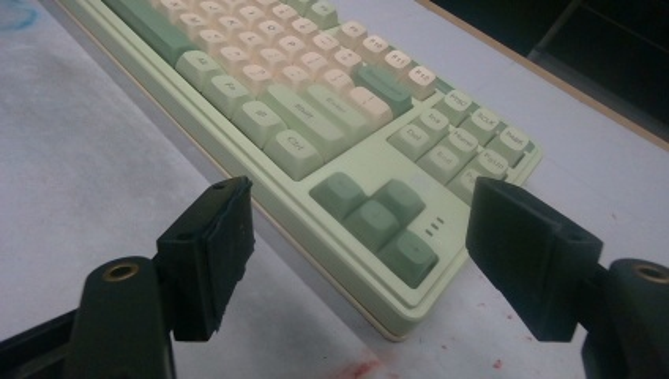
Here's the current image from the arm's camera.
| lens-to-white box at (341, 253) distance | No white box visible |
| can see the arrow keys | Yes |
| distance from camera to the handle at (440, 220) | Not in frame |
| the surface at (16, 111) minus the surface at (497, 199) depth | 69 millimeters |
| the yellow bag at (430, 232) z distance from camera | No yellow bag visible |
